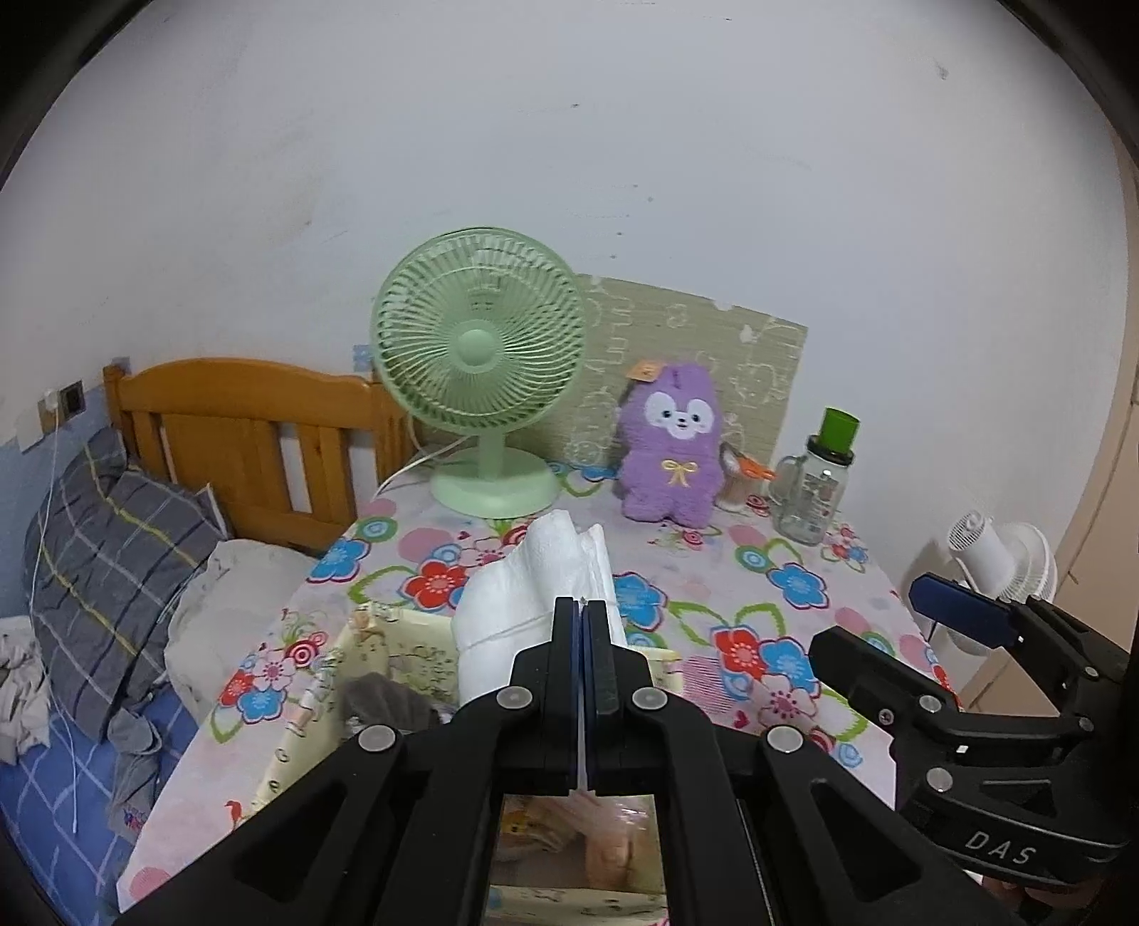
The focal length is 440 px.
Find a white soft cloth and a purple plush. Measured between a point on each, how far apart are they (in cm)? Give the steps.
White soft cloth: at (504, 615), depth ≈ 15.2 cm
Purple plush: at (670, 419), depth ≈ 53.9 cm
Offset in the image plane ≈ 20.3 cm
Depth offset = 53.9 - 15.2 = 38.7 cm
Straight-line distance = √(offset in the image plane² + depth offset²) = √(20.3² + 38.7²) = 43.7 cm
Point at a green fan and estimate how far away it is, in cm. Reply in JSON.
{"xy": [476, 320], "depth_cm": 36.3}
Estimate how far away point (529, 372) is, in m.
0.40
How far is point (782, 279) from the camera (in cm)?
52.1
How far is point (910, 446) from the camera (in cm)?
61.6
